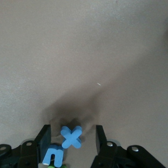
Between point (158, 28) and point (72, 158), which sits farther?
point (72, 158)

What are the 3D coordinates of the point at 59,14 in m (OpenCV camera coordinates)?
(-0.025, -0.072, 0.139)

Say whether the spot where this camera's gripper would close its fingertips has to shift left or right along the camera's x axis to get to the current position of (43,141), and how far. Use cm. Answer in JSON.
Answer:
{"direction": "left", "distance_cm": 2.6}

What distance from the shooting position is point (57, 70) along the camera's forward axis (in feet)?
0.485

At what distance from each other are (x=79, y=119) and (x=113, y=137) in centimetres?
4.7

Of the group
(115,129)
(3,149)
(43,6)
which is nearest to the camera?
(3,149)

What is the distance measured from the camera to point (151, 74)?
0.151 meters

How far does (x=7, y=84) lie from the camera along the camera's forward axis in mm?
149

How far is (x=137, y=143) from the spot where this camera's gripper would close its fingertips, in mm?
79

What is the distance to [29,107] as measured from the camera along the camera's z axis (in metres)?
0.154

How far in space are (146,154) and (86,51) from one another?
0.107m

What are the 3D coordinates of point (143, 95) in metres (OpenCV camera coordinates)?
(0.068, 0.014, 0.155)

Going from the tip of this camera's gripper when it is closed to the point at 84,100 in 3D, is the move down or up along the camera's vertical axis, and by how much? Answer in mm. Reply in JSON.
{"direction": "up", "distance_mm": 46}

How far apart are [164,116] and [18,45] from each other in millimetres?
182

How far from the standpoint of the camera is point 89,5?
5.44 inches

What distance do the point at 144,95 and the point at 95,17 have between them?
10.0 centimetres

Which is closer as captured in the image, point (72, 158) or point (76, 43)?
point (76, 43)

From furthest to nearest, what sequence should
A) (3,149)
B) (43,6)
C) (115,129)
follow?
(115,129), (43,6), (3,149)

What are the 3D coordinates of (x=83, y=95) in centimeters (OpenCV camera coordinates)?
(-0.1, 1.2, 15.3)

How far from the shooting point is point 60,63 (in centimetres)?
14.7

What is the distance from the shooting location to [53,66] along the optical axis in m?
0.147

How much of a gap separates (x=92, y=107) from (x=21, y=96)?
3.22 inches

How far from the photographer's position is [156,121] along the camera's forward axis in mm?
160

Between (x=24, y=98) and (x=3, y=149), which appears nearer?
(x=3, y=149)

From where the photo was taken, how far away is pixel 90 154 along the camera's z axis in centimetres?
16.5

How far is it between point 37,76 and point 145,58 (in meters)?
0.120

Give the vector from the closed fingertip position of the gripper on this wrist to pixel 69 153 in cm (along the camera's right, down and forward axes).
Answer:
(-0.5, 2.2, 0.1)
